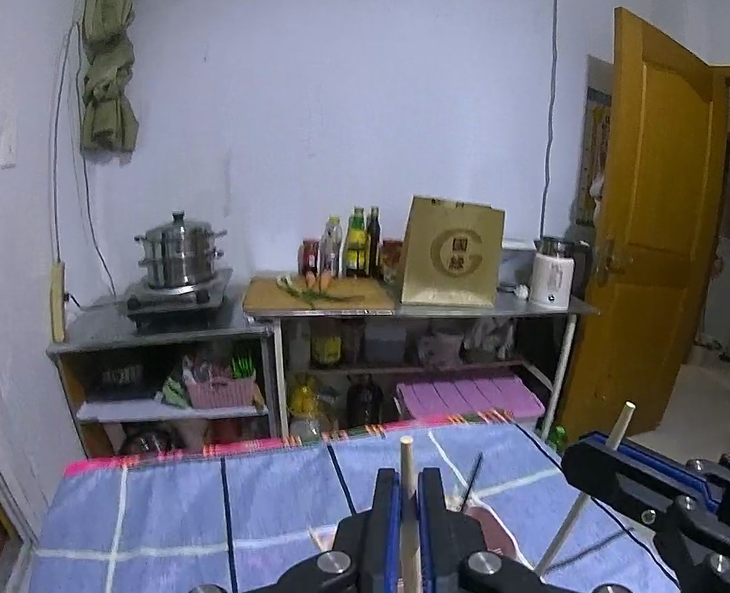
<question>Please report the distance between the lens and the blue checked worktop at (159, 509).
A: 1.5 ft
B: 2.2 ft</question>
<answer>A</answer>
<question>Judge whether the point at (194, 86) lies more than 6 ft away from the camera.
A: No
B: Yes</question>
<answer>A</answer>
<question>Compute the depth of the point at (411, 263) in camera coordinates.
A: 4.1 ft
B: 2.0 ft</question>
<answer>A</answer>
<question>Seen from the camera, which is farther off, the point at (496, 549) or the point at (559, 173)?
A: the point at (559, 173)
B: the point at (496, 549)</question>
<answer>A</answer>
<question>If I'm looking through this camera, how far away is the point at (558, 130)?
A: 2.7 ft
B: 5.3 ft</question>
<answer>B</answer>
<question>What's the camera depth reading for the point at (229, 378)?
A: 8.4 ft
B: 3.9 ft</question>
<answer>B</answer>
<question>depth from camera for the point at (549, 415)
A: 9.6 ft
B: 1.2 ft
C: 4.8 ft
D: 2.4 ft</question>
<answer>C</answer>
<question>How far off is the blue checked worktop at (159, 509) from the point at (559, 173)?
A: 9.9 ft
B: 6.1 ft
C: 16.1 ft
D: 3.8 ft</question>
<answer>B</answer>
